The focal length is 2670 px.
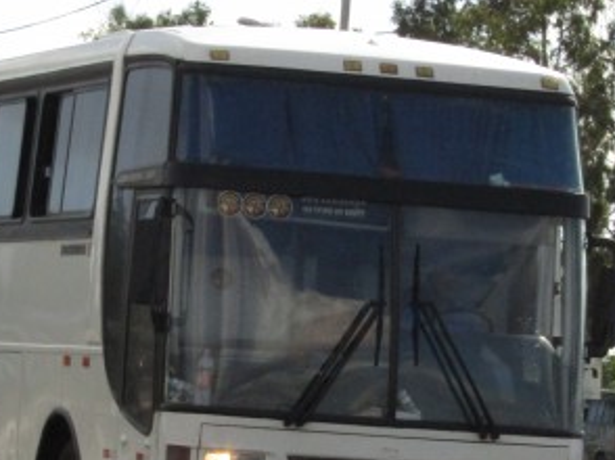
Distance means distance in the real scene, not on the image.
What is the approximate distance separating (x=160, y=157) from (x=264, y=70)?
81cm

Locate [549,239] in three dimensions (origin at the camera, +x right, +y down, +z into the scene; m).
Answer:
(1.41, 0.06, 15.66)

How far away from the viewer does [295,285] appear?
15045 mm

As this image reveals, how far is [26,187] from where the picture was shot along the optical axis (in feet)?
58.4

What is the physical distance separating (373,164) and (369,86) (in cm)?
52

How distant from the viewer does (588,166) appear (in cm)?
5631

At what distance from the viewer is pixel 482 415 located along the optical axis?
15.2m

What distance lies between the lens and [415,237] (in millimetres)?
15283

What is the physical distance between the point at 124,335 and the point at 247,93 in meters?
1.58

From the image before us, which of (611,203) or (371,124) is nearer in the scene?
(371,124)

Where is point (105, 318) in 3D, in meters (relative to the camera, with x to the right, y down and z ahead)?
(-1.20, 0.53, 15.85)

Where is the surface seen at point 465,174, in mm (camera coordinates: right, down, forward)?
(911, -319, 15511)

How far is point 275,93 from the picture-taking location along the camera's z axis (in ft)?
50.9

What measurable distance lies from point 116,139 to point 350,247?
1.75m

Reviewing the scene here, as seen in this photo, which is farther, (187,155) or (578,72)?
(578,72)

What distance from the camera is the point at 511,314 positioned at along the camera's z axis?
15378mm

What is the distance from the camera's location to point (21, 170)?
17941mm

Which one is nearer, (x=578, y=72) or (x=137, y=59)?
(x=137, y=59)

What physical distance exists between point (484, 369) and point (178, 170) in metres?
2.08

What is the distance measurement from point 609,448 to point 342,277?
51177 millimetres

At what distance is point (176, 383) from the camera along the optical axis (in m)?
15.0
